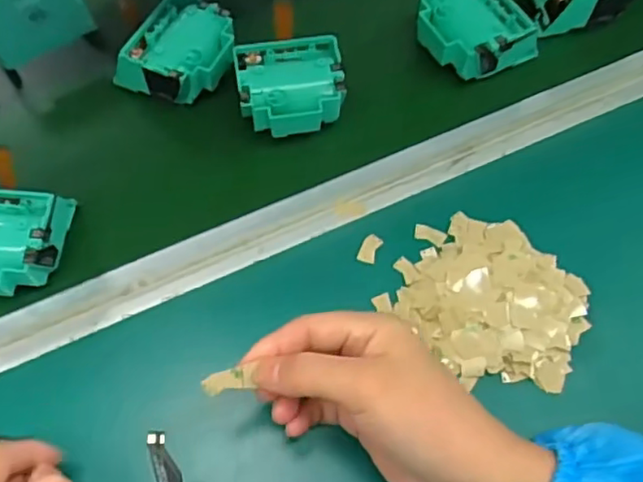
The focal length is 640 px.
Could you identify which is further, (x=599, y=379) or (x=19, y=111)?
(x=599, y=379)

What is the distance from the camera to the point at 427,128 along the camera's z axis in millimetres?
478

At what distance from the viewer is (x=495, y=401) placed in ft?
1.297

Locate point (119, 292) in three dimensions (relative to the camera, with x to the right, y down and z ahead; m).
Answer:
(-0.130, 0.033, 0.410)

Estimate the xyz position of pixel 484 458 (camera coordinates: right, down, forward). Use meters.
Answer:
(0.076, 0.101, 0.298)

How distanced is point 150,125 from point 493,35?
0.256 meters

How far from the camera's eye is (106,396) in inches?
14.94

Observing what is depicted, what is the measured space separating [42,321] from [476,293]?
0.904ft

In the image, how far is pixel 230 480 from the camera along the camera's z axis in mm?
359

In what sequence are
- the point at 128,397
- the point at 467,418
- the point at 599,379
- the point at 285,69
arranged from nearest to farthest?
the point at 467,418, the point at 128,397, the point at 285,69, the point at 599,379

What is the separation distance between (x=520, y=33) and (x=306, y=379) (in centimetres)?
30.4

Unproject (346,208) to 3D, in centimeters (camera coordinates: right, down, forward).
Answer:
(1.7, -2.2, 43.8)

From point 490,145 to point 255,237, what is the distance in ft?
0.593

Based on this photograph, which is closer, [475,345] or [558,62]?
[475,345]

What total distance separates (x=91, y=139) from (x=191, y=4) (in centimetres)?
12.4

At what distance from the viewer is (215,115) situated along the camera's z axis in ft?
1.569

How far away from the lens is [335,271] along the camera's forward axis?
16.57 inches

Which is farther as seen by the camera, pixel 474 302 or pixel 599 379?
pixel 599 379

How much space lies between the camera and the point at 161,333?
1.308 feet

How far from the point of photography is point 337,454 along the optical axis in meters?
0.377

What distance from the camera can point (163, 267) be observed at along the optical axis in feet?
1.366

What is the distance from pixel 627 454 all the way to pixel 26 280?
1.140ft

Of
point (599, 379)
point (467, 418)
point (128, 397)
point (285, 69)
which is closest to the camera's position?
point (467, 418)
